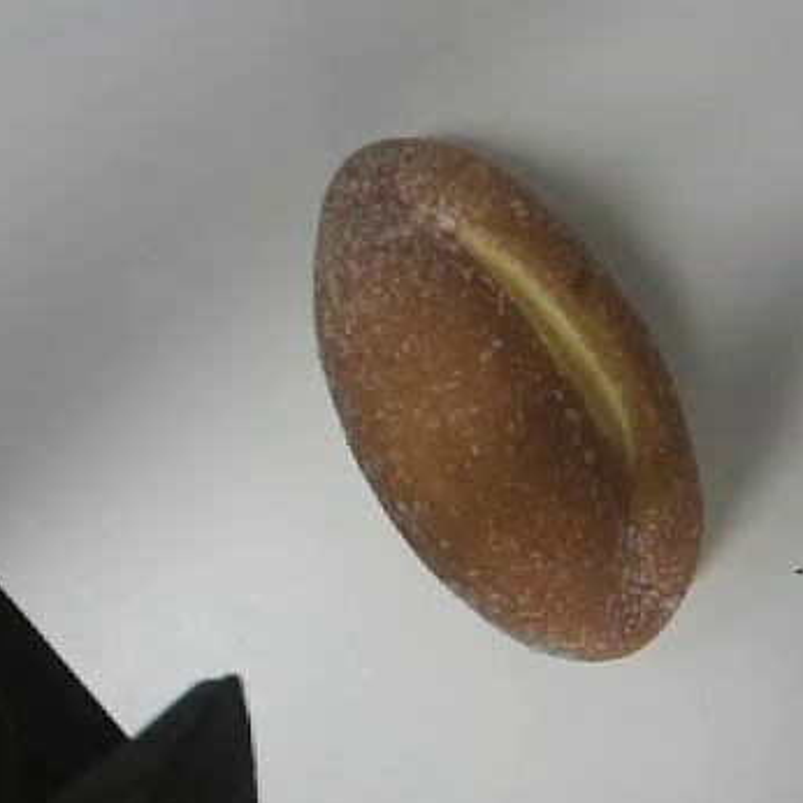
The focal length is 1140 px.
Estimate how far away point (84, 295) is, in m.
0.27
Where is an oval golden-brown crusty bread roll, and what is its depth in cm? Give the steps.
Position in the image: (497, 381)
Opposite edges: (340, 174), (662, 622)
Size in the image = sqrt((662 - 340)**2 + (622 - 174)**2) = 552 px
Physical size ~ 11.1 cm
Distance from the camera = focal length * physical size / size in the image = 1140 * 11.1 / 552 = 22.9 cm
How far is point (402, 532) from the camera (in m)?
0.22
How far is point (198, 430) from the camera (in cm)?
27.6
